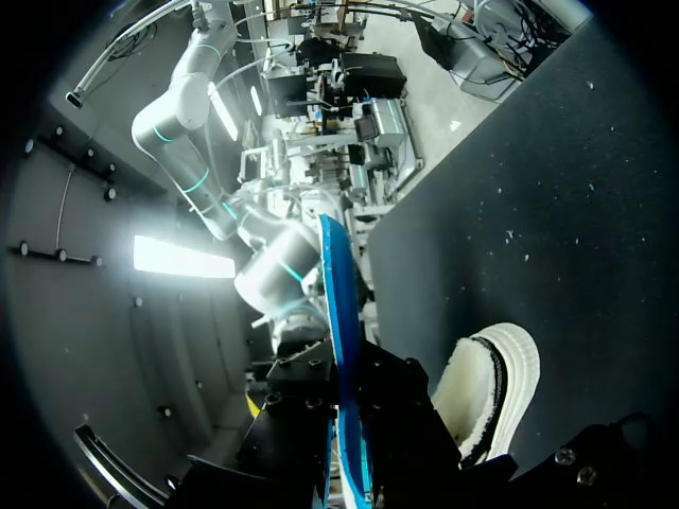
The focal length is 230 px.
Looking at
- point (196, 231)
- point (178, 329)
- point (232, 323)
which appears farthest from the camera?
point (232, 323)

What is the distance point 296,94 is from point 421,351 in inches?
86.37

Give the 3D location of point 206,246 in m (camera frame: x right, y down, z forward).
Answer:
(-2.243, -0.231, 3.109)

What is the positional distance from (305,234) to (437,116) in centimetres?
147.4

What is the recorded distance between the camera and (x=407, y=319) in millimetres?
418

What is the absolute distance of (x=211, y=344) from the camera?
10.382ft

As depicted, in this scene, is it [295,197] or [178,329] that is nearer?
[295,197]

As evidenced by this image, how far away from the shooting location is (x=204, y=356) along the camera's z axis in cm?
286.4

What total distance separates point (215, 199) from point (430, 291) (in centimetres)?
60.6

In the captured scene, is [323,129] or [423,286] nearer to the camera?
[423,286]

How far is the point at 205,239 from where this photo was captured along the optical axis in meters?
3.08

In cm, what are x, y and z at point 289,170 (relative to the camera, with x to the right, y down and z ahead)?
(-49.0, -78.3, 178.6)

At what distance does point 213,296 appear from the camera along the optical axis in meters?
3.38

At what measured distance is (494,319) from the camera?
17.4 centimetres

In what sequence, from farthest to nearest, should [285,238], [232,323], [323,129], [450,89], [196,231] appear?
[232,323]
[196,231]
[323,129]
[450,89]
[285,238]

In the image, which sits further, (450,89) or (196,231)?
(196,231)

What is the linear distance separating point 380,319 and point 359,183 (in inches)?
110.35

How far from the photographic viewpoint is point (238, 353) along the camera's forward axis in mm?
4036

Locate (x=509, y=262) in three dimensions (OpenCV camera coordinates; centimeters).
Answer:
(13.7, 0.1, 15.1)

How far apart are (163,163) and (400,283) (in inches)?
23.71

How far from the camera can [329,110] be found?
1850mm

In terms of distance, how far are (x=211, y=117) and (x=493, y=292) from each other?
4.34 m

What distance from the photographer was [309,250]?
38.3cm
